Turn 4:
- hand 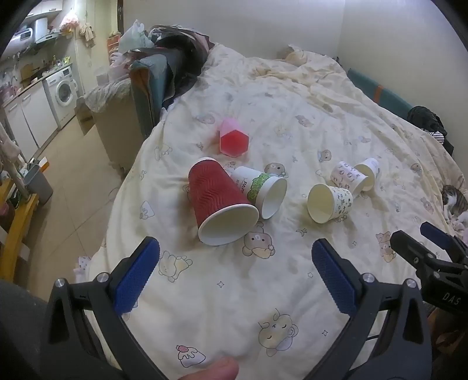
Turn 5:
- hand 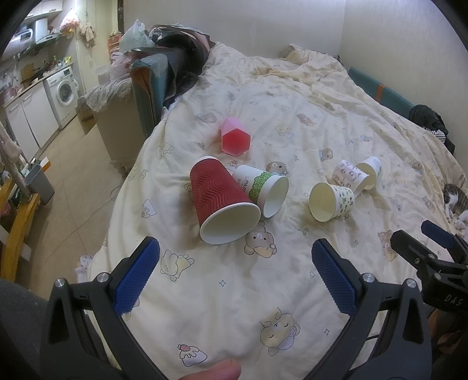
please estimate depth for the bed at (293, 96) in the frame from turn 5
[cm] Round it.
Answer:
That's 68 cm.
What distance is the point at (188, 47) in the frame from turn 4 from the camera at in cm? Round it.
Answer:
83 cm, roughly.
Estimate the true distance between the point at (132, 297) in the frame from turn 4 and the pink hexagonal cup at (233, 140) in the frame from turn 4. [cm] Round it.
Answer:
I'd say 35 cm.
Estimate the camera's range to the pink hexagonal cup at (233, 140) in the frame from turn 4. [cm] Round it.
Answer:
The pink hexagonal cup at (233, 140) in the frame from turn 4 sits about 37 cm away.
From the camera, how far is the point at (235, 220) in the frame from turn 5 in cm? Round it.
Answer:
It's roughly 24 cm from the lens.
